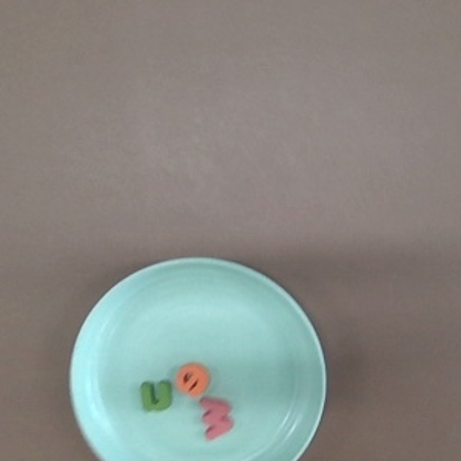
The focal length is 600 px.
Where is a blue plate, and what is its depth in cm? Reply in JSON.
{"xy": [208, 312], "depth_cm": 47.4}
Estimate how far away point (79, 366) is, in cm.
46.6
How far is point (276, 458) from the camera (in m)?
0.480
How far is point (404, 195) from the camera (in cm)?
45.6
